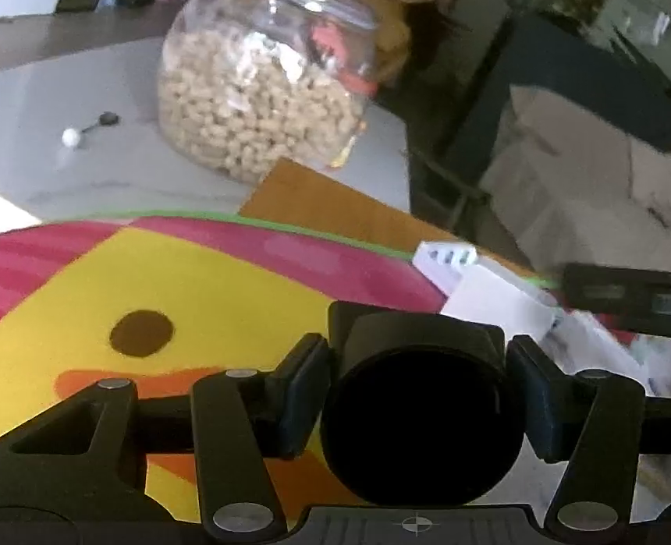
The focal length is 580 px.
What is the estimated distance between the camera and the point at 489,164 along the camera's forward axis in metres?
2.115

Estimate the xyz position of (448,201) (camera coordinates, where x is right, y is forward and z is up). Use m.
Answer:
(0.412, 2.108, 0.259)

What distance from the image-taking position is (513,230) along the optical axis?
1.603 m

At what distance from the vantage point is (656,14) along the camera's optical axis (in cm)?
220.8

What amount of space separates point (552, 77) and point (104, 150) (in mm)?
1987

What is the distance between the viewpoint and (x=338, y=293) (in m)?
0.301

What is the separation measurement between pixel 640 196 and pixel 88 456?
2255 millimetres

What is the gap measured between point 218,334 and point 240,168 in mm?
465

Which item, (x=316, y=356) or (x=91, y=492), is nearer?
(x=91, y=492)

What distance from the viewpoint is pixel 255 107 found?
642 mm

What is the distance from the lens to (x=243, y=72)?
2.098 ft

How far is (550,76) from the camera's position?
2.117 metres

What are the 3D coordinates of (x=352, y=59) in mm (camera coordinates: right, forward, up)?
(17, 711, 270)

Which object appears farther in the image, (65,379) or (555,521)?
(65,379)

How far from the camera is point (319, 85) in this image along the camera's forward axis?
2.261 feet

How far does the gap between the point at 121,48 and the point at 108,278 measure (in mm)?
837

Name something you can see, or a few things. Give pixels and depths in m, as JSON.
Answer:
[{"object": "colourful mat", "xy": [23, 316], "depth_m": 0.202}, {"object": "matte black cylinder", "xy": [425, 426], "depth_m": 0.132}]

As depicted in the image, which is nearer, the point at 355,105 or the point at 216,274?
the point at 216,274
